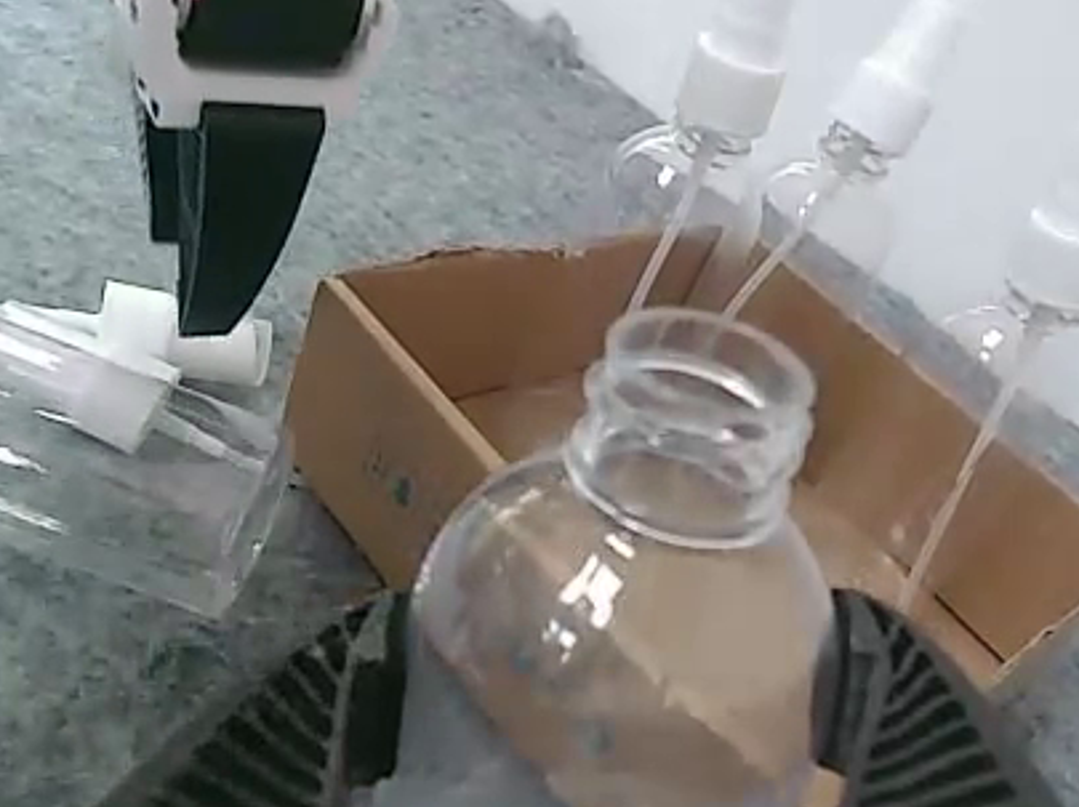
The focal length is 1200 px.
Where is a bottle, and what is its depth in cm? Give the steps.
Position in the image: (622, 613)
Edge pixels: (410, 635), (809, 722)
Span in pixels = √((809 − 410)² + (722 − 635)²) = 408 px
True span ≈ 4.2 cm
Distance from the camera = focal length × true span ÷ span in pixels = 1200 × 4.2 ÷ 408 = 12.4 cm
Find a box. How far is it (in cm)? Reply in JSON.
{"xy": [486, 328], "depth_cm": 32.8}
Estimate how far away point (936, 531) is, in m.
0.328
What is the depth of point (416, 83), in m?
0.505
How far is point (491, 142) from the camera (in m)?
0.486
